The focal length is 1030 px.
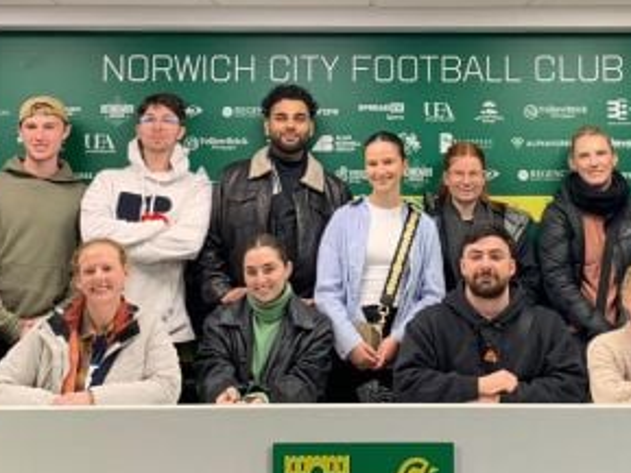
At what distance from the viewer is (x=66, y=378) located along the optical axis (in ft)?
11.0

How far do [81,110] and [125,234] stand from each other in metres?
0.99

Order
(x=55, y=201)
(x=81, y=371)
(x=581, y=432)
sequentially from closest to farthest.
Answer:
(x=581, y=432)
(x=81, y=371)
(x=55, y=201)

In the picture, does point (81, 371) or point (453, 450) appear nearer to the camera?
point (453, 450)

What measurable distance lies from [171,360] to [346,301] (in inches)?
34.7

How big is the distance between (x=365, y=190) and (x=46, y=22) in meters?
1.64

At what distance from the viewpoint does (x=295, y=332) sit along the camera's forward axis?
3780 mm

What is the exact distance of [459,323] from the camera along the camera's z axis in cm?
346

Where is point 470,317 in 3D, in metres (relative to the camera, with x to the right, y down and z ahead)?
(0.52, 0.27, 3.46)

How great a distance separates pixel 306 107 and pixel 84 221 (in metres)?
1.04

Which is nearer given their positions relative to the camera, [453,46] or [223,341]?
[223,341]

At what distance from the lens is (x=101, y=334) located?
11.2 ft

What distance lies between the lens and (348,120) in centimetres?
488

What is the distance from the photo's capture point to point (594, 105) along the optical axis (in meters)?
4.84

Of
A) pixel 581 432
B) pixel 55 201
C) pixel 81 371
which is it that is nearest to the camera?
pixel 581 432

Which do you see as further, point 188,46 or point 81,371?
point 188,46

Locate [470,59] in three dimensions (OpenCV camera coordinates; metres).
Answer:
(0.73, -0.83, 4.87)

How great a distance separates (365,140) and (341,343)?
129 cm

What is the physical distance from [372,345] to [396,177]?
0.70 m

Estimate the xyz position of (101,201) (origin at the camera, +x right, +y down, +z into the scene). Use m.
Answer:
(-0.87, -0.14, 4.31)

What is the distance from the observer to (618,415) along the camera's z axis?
2.54 meters

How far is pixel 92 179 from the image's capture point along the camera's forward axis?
14.8ft

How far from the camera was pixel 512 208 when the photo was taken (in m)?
4.49
